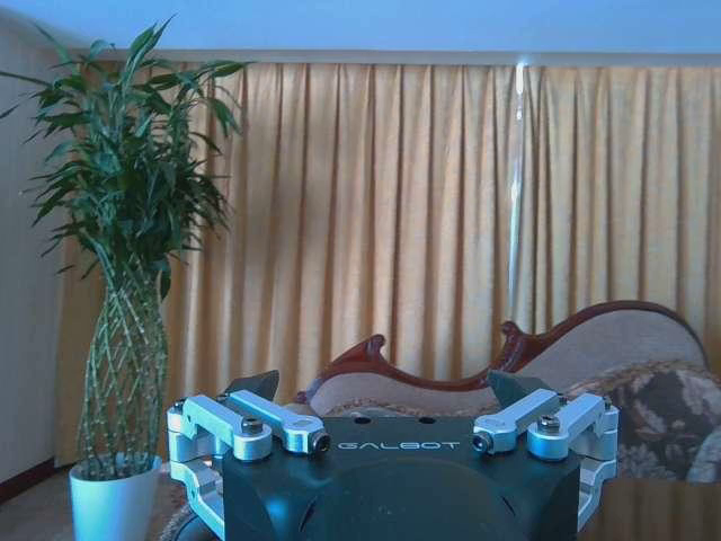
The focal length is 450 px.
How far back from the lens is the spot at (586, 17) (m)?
~1.872 m
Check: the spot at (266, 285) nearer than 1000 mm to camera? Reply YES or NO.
NO
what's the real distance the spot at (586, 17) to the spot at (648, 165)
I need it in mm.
~956 mm
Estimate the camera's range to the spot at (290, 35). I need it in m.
~2.113 m
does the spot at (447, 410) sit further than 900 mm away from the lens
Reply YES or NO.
YES
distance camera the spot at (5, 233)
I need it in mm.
~2127 mm
